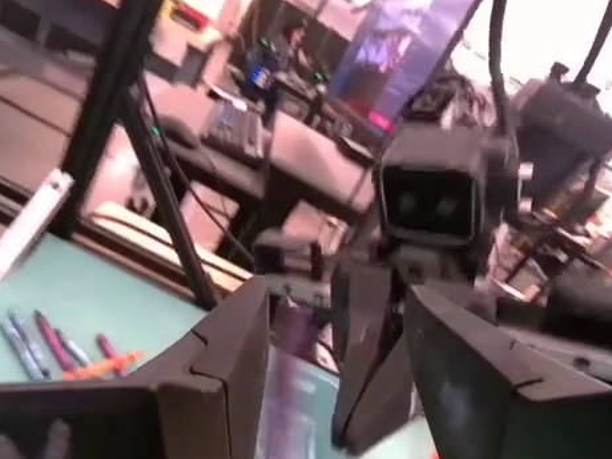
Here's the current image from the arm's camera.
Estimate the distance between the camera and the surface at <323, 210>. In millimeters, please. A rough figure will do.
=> Relative to the camera, the surface at <323, 210> sits at a depth of 1026 mm.
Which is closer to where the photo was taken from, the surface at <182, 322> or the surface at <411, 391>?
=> Of the surface at <182, 322> and the surface at <411, 391>, nearest the camera position is the surface at <411, 391>.
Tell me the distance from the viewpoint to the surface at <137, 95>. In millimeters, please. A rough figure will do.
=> The camera is separated from the surface at <137, 95> by 480 mm.
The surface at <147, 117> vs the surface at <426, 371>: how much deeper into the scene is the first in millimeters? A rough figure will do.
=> The front-to-back separation from the surface at <426, 371> back to the surface at <147, 117> is 395 mm.
